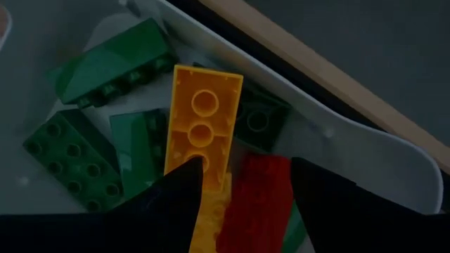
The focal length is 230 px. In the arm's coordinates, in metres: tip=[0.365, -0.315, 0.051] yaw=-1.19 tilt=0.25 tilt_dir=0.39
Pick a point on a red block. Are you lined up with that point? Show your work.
Red block: pixel (264, 190)
Where the gripper would land: (244, 151)
Offset right in the picture: about 0.010 m
Offset up in the picture: about -0.019 m
Picture right, in the arm's axes = (cos(yaw), sin(yaw)) = (cos(-1.19), sin(-1.19)) = (0.372, -0.928)
Picture up, in the arm's axes = (-sin(yaw), cos(yaw)) = (0.928, 0.372)
Move = offset right * picture right + offset up * picture up = 0.010 * (0.372, -0.928) + (-0.019) * (0.928, 0.372) = (-0.014, -0.016) m
New position = tip + move = (0.365, -0.315) + (-0.014, -0.016) = (0.351, -0.331) m
Length of the move = sqrt((-0.014)^2 + (-0.016)^2) = 0.021 m
Lined up (within 0.02 m)? 0.021 >= 0.02, so no
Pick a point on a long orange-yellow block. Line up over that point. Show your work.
Long orange-yellow block: pixel (200, 115)
Where the gripper would land: (244, 151)
Offset right in the picture: about -0.024 m
Offset up in the picture: about 0.024 m
Picture right, in the arm's axes = (cos(yaw), sin(yaw)) = (cos(-1.19), sin(-1.19)) = (0.372, -0.928)
Picture up, in the arm's axes = (-sin(yaw), cos(yaw)) = (0.928, 0.372)
Move = offset right * picture right + offset up * picture up = -0.024 * (0.372, -0.928) + 0.024 * (0.928, 0.372) = (0.013, 0.031) m
New position = tip + move = (0.365, -0.315) + (0.013, 0.031) = (0.378, -0.284) m
Length of the move = sqrt(0.013^2 + 0.031^2) = 0.034 m
Lined up before the move (within 0.02 m)? 0.034 >= 0.02, so no
